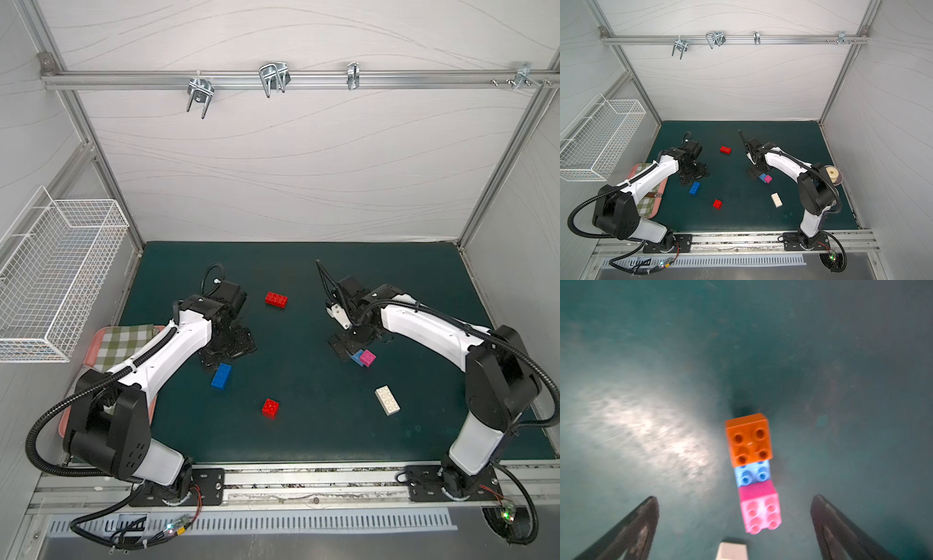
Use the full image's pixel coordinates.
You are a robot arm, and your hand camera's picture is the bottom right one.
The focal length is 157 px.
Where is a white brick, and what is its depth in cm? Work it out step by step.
Position in the image: (732, 551)
Endpoints: (717, 550), (747, 550)
Span in the image = 747 − 717 = 30 px
Real span ≈ 3.7 cm
Distance from the camera = focal length × real span ÷ span in the image = 157 × 3.7 ÷ 30 = 19.4 cm
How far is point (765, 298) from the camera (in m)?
0.136
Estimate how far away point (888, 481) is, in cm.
19.5
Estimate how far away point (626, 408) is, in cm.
14.8
